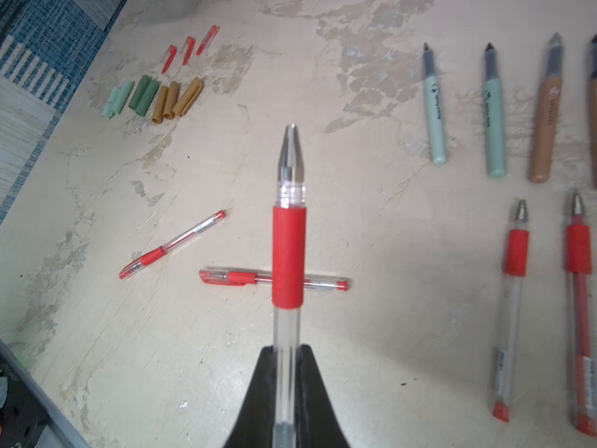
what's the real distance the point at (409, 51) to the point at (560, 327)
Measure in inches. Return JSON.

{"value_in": 9.9}

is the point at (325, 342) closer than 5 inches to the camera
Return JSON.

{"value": false}

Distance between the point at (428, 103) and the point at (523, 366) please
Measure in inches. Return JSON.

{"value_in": 7.7}

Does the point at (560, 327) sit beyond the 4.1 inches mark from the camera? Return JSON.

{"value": true}

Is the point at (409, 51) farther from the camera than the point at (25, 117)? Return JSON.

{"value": false}

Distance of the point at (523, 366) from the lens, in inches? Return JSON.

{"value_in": 6.6}

